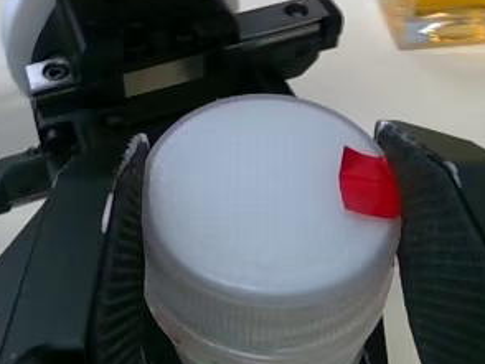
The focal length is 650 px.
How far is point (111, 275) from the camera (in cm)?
6.9
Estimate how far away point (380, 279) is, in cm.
8.7
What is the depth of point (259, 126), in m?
0.101
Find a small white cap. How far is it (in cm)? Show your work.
Pixel: (266, 280)
Endpoints: (145, 238), (396, 238)
Size in the image = 396 - 145 = 251 px
Actual size ≈ 3.4 cm
Distance = focal length * actual size / size in the image = 650 * 3.4 / 251 = 8.8 cm
